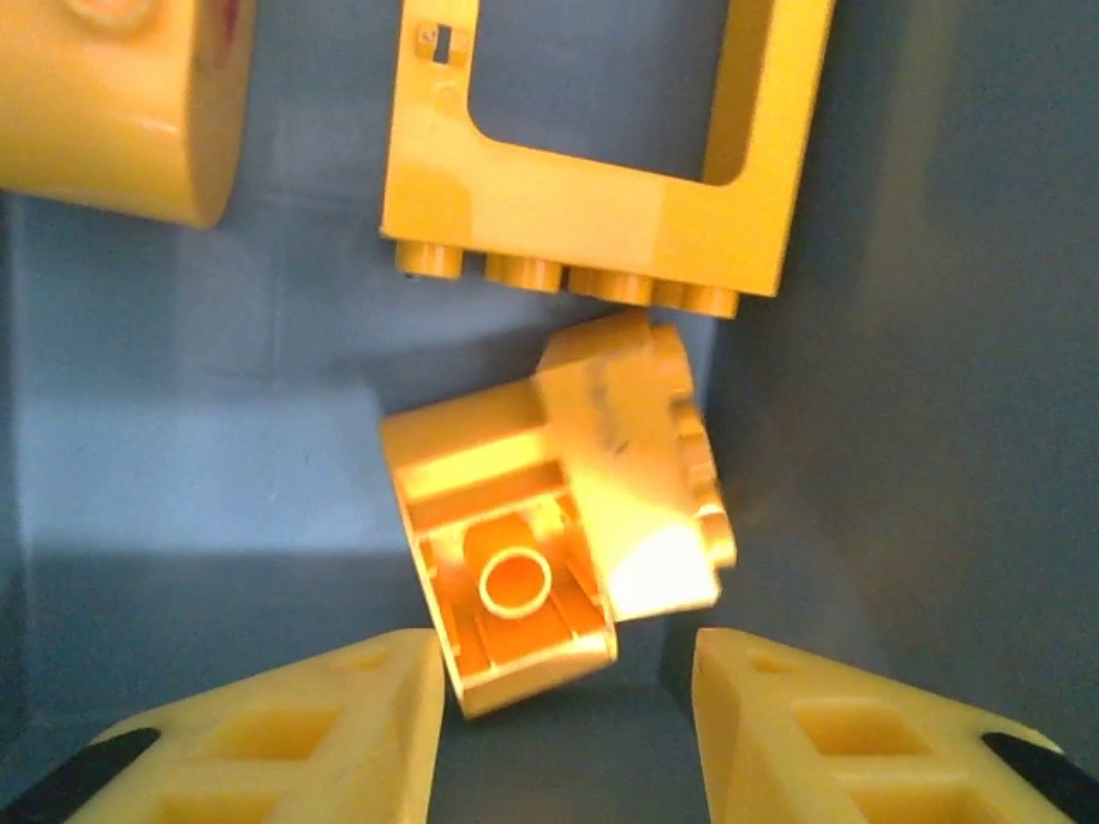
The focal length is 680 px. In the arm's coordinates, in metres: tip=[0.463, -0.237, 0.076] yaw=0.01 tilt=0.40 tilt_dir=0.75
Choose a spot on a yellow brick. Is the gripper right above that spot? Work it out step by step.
Yellow brick: at (550, 533)
Where the gripper would land: (517, 579)
Offset right in the picture ~ 0.007 m
Offset up in the picture ~ 0.006 m
Picture right, in the arm's axes = (cos(yaw), sin(yaw)) = (cos(0.01), sin(0.01)) = (1.000, 0.010)
Picture up, in the arm's axes = (-sin(yaw), cos(yaw)) = (-0.010, 1.000)
Move = offset right * picture right + offset up * picture up = 0.007 * (1.000, 0.010) + 0.006 * (-0.010, 1.000) = (0.007, 0.006) m
Target = tip + move = (0.463, -0.237) + (0.007, 0.006) = (0.470, -0.231) m
Distance to move = sqrt(0.007**2 + 0.006**2) = 0.009 m
Lined up (within 0.02 m)? 0.009 < 0.02, so yes
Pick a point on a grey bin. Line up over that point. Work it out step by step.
Grey bin: at (893, 344)
Where the gripper would land: (517, 579)
Offset right in the picture ~ 0.051 m
Offset up in the picture ~ 0.042 m
Picture right, in the arm's axes = (cos(yaw), sin(yaw)) = (cos(0.01), sin(0.01)) = (1.000, 0.010)
Picture up, in the arm's axes = (-sin(yaw), cos(yaw)) = (-0.010, 1.000)
Move = offset right * picture right + offset up * picture up = 0.051 * (1.000, 0.010) + 0.042 * (-0.010, 1.000) = (0.051, 0.043) m
Target = tip + move = (0.463, -0.237) + (0.051, 0.043) = (0.514, -0.194) m
Distance to move = sqrt(0.051**2 + 0.043**2) = 0.067 m
Lined up before moving (within 0.02 m)? 0.067 >= 0.02, so no
